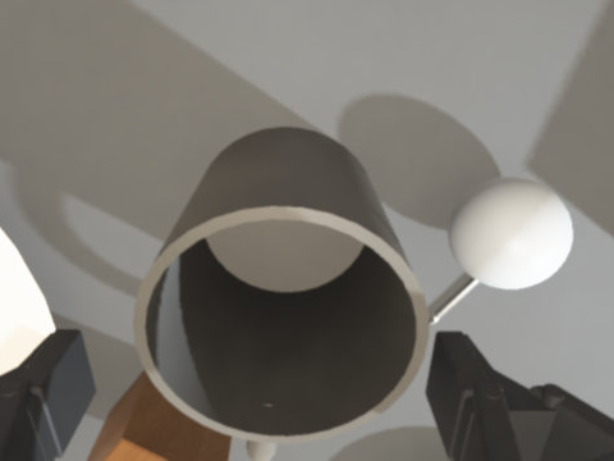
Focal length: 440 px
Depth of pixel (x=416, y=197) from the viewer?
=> Pixel (x=416, y=197) sits about 176 mm away.
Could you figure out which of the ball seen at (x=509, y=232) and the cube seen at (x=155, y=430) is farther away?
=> The cube, I'd say.
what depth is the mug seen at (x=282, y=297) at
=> It's 184 mm away.
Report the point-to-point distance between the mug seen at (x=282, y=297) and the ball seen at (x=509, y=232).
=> It's about 90 mm.
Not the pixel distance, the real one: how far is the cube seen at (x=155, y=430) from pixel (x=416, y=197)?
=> 141 mm
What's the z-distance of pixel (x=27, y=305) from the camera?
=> I'd estimate 177 mm.
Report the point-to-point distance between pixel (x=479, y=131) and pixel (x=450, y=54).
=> My estimate is 30 mm.
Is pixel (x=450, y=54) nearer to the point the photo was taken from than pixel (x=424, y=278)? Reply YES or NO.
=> YES
